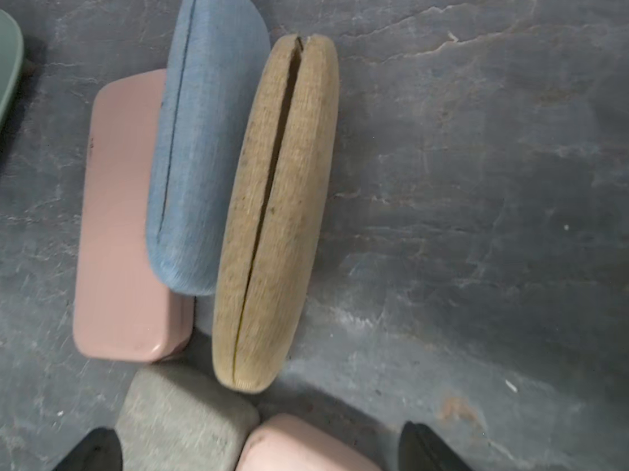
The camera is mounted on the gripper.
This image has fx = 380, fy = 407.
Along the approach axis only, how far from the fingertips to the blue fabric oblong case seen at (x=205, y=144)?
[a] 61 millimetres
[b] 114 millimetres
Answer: b
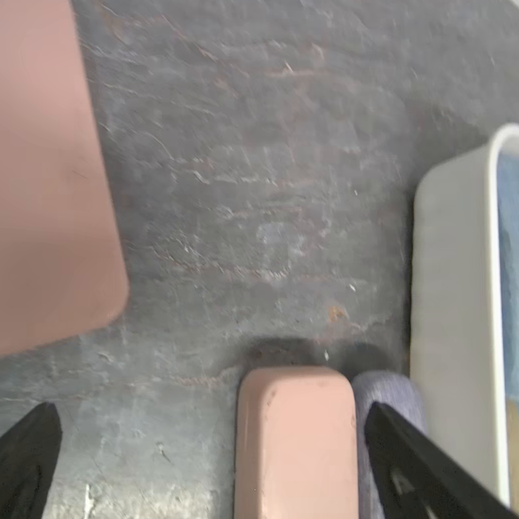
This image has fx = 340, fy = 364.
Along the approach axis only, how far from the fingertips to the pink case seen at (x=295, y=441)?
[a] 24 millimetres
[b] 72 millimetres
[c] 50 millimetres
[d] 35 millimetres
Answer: c
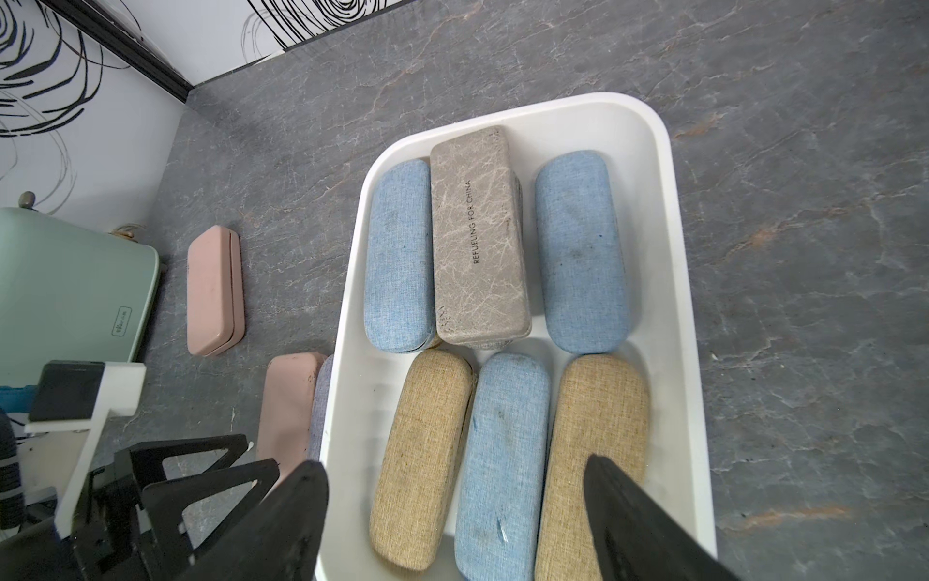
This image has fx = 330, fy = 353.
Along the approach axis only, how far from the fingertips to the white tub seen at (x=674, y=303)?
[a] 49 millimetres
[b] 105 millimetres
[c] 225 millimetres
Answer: b
